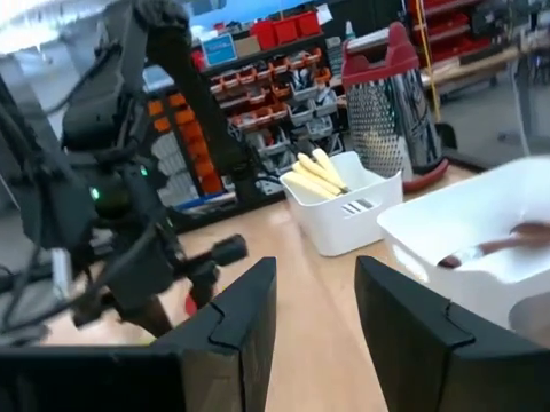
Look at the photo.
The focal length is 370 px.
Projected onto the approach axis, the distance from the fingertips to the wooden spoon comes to 252mm.
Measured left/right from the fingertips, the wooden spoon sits 253mm right.
